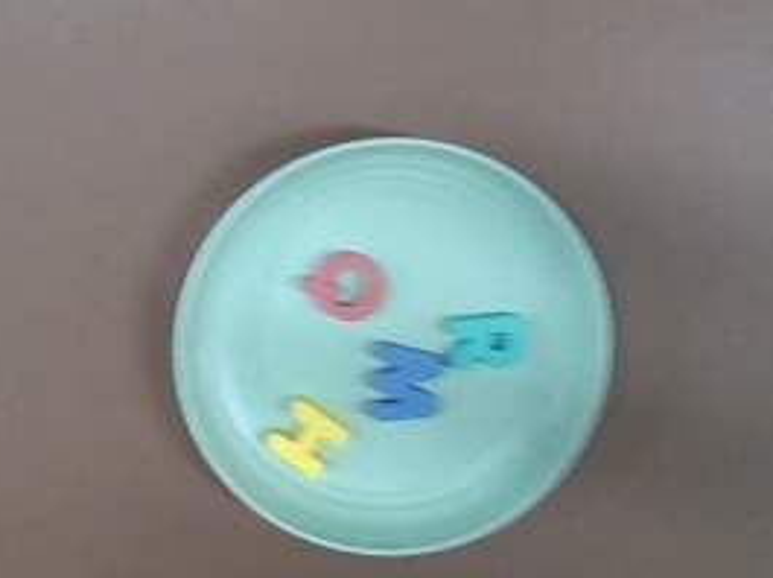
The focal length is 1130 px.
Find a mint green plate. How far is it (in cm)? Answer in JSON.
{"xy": [418, 456], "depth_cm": 55.3}
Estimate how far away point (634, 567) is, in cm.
56.8
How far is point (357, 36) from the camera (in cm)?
52.6
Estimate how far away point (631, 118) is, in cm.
53.0
